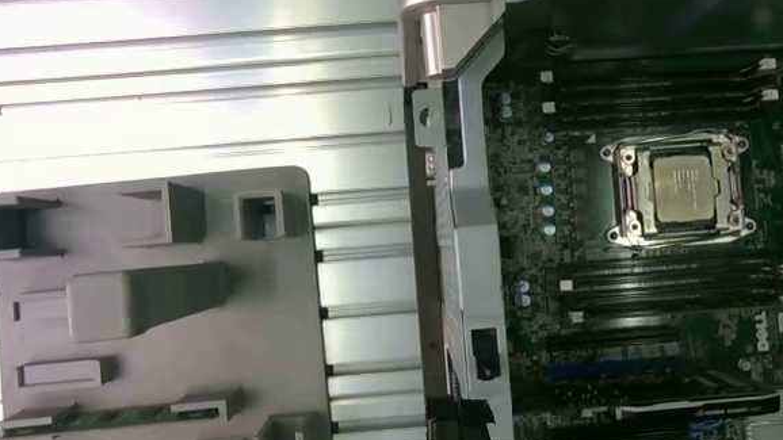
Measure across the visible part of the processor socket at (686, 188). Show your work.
Real span ~ 8.4 cm
Opposite edges: (617, 194), (740, 184)
Span in the image = sqrt((740 - 617)**2 + (194 - 184)**2) = 123 px
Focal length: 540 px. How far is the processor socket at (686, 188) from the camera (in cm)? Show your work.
Depth = focal length * real span / span in the image = 540 * 8.4 / 123 = 36.9 cm
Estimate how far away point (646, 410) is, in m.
0.286
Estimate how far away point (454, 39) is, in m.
0.213
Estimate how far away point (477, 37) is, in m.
0.213
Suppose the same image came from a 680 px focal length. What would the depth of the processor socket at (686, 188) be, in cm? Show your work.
Depth = focal length * real span / span in the image = 680 * 8.4 / 123 = 46.4 cm
